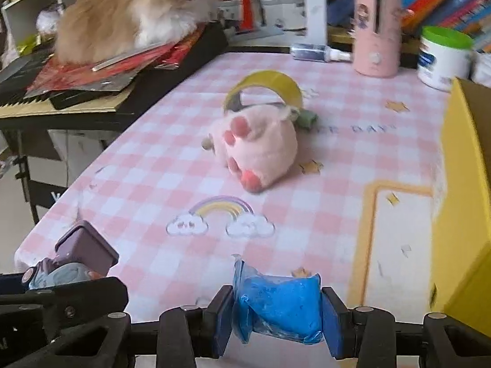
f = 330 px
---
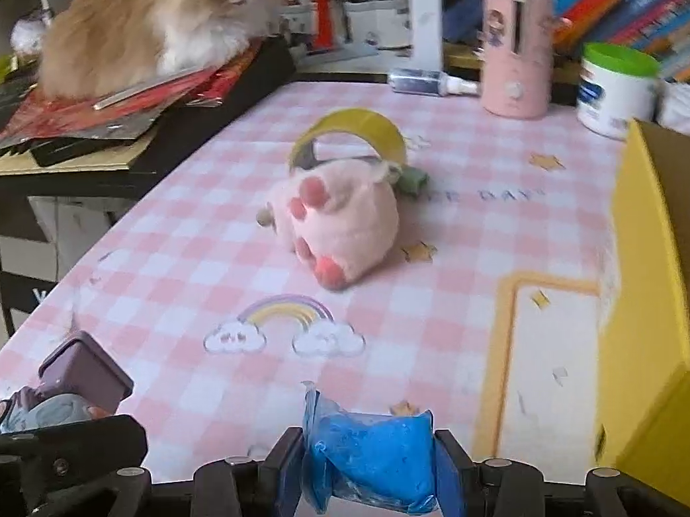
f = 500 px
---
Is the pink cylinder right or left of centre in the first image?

Right

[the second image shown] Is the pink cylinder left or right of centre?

Right

